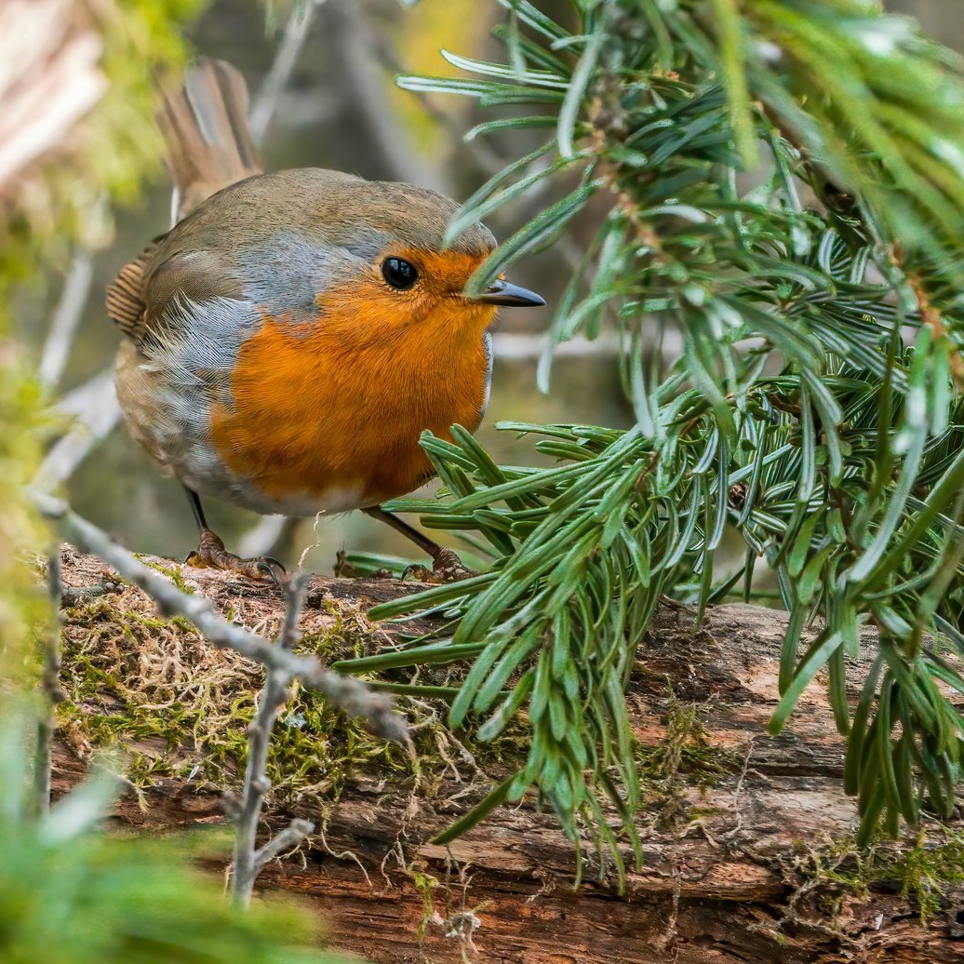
How wide is the robin, for grasping purposes? In millimetres, please. Answer in a sentence.
The estimated width of the robin is 68 mm.

Let me know the depth of the robin. In millimetres, please. Answer in a sentence.
The robin is at a depth of 269 mm.

